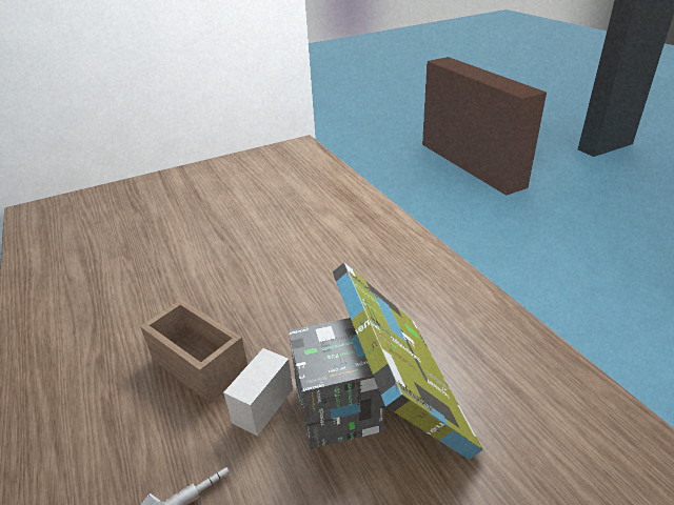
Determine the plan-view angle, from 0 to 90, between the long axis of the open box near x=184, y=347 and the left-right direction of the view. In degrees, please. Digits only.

39

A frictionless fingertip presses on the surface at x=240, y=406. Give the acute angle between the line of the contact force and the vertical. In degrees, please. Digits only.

89

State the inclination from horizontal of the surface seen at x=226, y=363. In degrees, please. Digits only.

90

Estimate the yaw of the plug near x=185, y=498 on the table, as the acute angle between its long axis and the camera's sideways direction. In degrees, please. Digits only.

37

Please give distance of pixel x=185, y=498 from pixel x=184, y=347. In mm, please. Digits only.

181

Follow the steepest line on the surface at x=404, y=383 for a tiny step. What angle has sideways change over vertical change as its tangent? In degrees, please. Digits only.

37

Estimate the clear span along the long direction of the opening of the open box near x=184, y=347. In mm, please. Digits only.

86

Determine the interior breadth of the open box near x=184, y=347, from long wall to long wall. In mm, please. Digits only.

40

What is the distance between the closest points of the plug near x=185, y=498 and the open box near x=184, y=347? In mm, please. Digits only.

79

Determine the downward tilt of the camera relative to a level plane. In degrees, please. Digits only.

36

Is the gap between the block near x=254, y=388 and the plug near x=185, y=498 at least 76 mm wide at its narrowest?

No.

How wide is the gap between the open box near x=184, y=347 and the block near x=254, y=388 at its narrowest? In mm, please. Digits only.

25

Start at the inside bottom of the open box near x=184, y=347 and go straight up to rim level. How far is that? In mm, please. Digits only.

44

